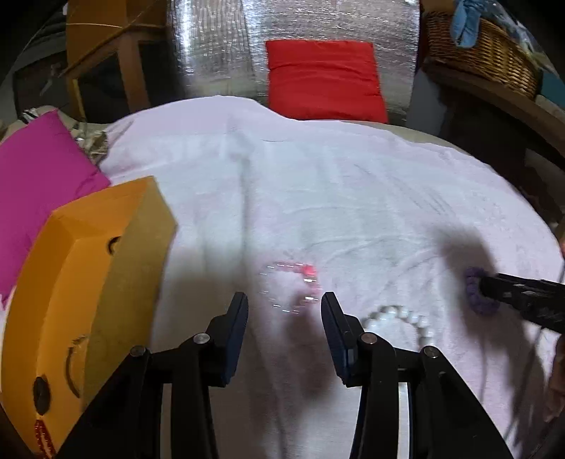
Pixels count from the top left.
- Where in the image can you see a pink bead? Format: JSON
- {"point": [295, 286]}
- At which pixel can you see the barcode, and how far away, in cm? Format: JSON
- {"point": null, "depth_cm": null}
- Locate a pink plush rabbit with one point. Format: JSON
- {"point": null}
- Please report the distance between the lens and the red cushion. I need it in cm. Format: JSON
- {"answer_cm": 54.4}
